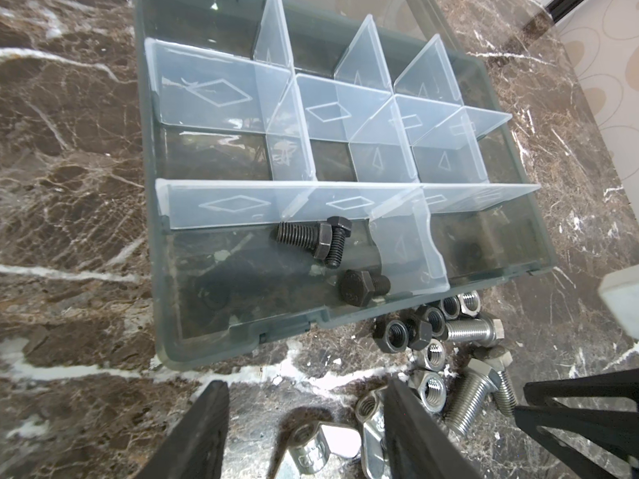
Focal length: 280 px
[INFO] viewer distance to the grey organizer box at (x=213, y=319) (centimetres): 15.3
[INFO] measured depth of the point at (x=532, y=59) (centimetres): 47.6
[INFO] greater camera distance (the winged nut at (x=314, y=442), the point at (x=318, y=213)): point at (x=318, y=213)
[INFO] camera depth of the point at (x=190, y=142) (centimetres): 17.4
